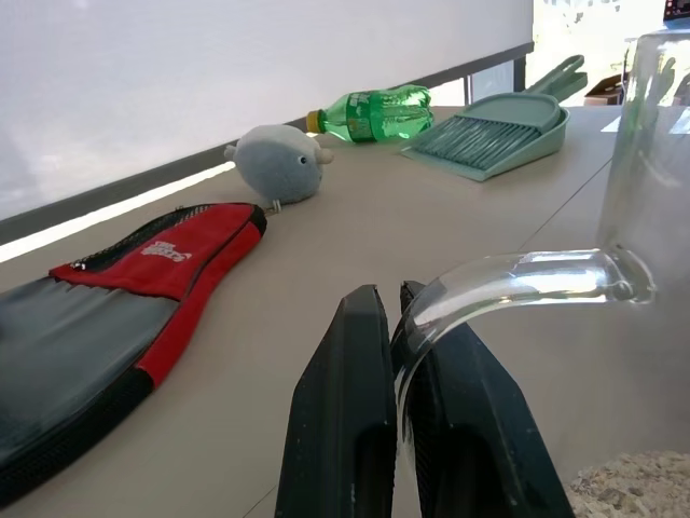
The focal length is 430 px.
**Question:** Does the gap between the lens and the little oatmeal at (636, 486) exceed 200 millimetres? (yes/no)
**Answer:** no

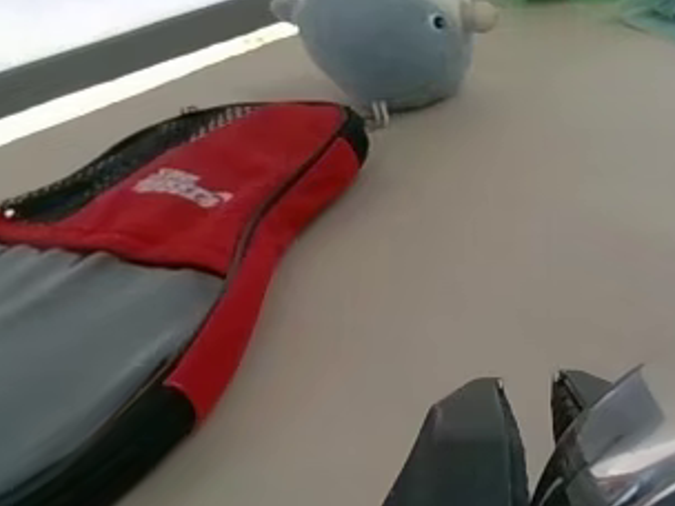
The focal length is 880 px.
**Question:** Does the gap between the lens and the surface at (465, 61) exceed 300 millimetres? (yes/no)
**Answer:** yes

